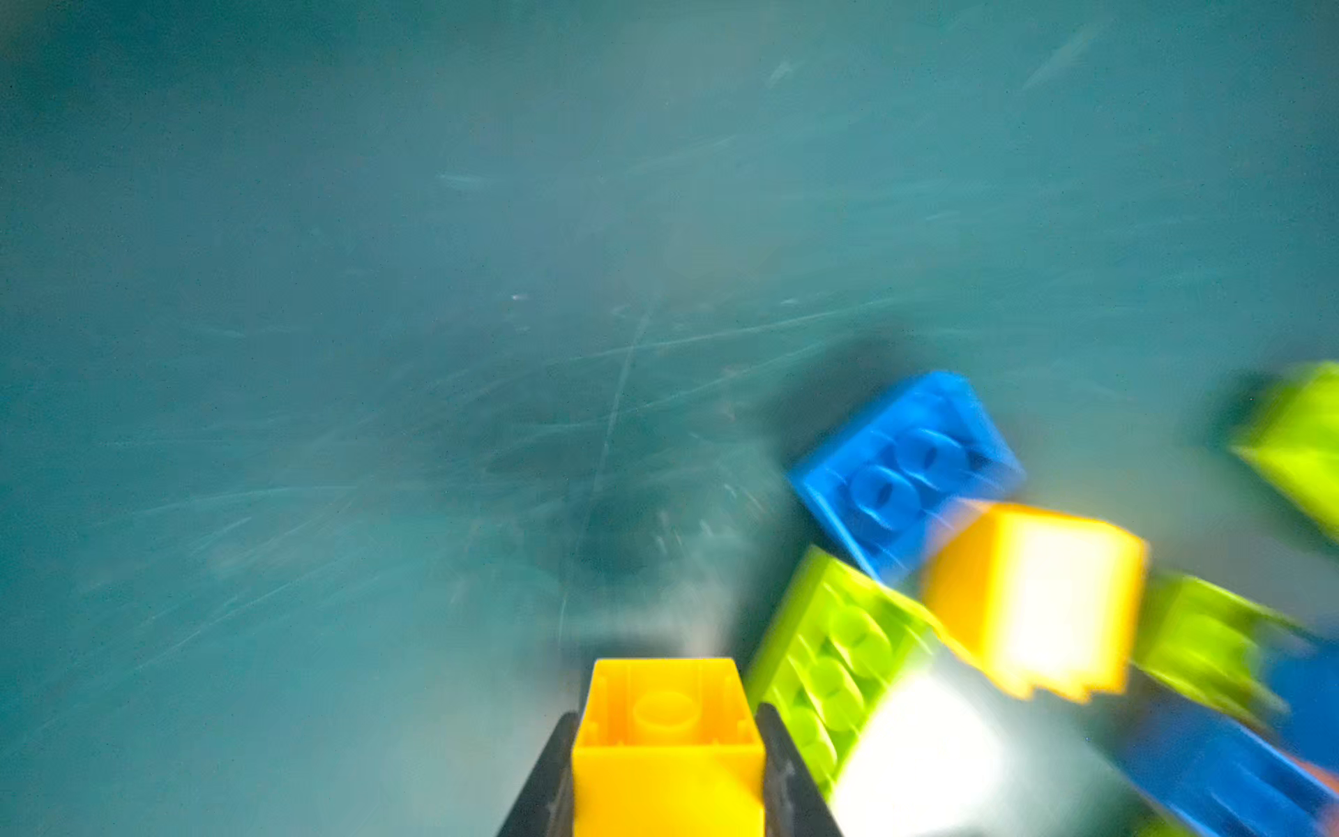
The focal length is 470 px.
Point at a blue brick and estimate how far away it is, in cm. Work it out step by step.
Position in the image: (890, 480)
Endpoints: (832, 536), (985, 413)
Span in pixels = √((985 − 832)² + (536 − 413)²) = 196 px
Real span ≈ 5.3 cm
Distance from the camera = focal length × real span / span in pixels = 470 × 5.3 / 196 = 12.7 cm
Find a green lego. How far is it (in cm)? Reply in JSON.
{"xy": [848, 637], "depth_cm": 13.6}
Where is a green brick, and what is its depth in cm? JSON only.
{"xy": [1206, 629], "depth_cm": 15.0}
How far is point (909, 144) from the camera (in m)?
0.144
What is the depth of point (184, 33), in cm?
13.5
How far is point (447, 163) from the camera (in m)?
0.140
